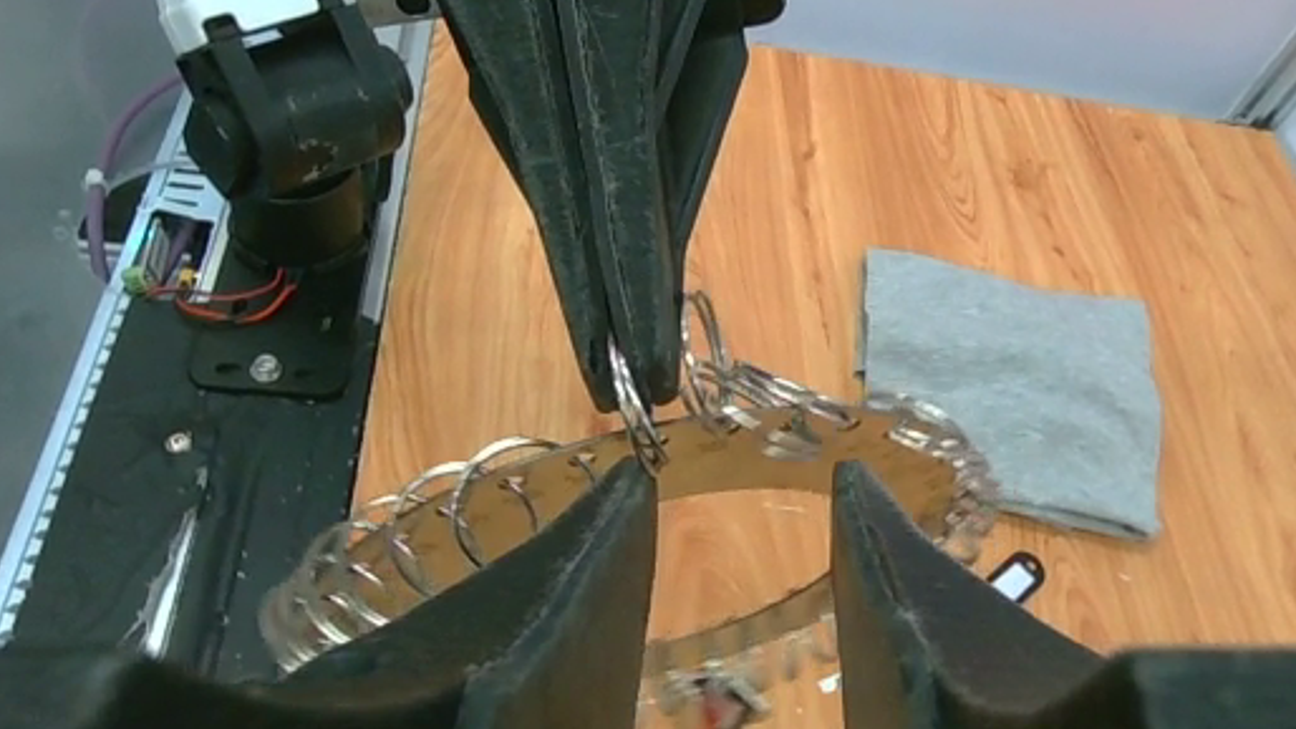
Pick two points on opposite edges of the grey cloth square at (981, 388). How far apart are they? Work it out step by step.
True size: about 18.5 cm
Opposite edges: (860, 363), (1158, 426)
Size in the image = sqrt((1158 - 860)^2 + (426 - 363)^2) = 305 px
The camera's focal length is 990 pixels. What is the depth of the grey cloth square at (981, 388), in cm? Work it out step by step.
Distance from the camera = focal length * true size / size in the image = 990 * 18.5 / 305 = 60.0 cm
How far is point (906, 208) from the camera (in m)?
0.68
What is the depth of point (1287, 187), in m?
0.83
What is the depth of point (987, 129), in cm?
76.0
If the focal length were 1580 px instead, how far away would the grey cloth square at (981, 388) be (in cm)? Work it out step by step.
Distance from the camera = focal length * true size / size in the image = 1580 * 18.5 / 305 = 95.8 cm
